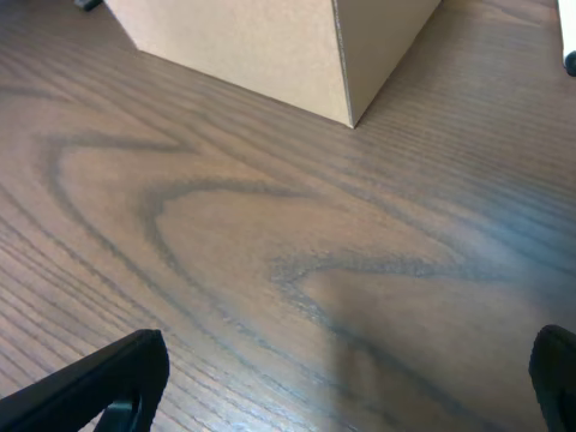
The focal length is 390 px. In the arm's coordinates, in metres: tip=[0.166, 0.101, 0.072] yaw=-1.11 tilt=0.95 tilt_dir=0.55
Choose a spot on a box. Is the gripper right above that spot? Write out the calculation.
Box: pixel (312, 52)
Going straight down, the gripper lands at: (368, 391)
Error right in the image: about -0.021 m
Error up in the image: about 0.152 m
Image right, in the arm's axes = (cos(yaw), sin(yaw)) = (cos(-1.11), sin(-1.11)) = (0.445, -0.896)
Image up, in the arm's axes = (-sin(yaw), cos(yaw)) = (0.896, 0.445)
Move = error right * image right + error up * image up = -0.021 * (0.445, -0.896) + 0.152 * (0.896, 0.445) = (0.127, 0.086) m
New position = tip + move = (0.166, 0.101) + (0.127, 0.086) = (0.293, 0.187) m
Distance to move = sqrt(0.127^2 + 0.086^2) = 0.153 m
Lined up (within 0.02 m)? 0.153 >= 0.02, so no
